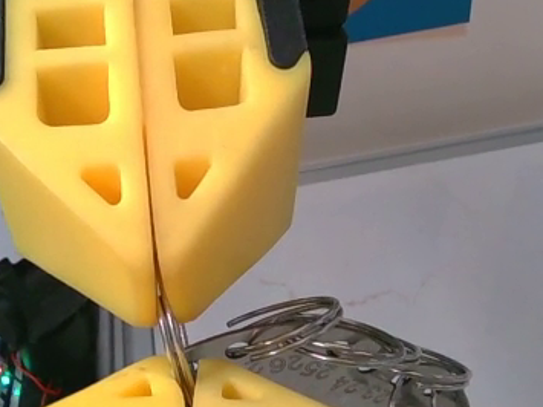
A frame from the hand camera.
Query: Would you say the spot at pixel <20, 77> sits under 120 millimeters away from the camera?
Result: Yes.
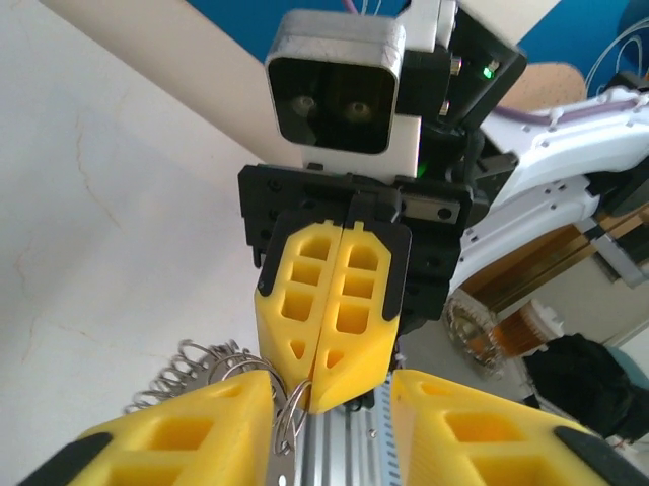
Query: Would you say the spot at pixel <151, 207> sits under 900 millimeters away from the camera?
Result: Yes.
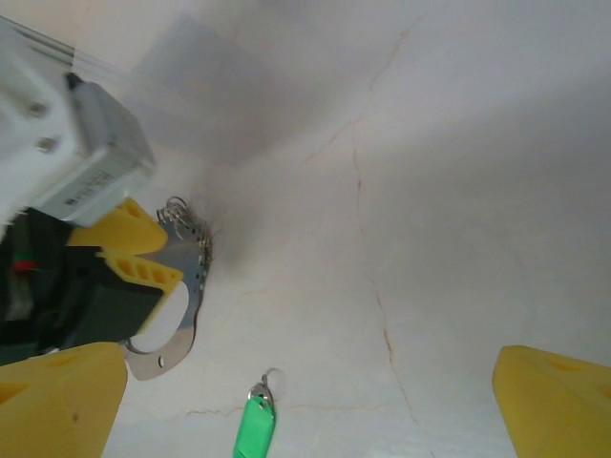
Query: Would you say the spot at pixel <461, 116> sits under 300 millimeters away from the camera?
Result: Yes.
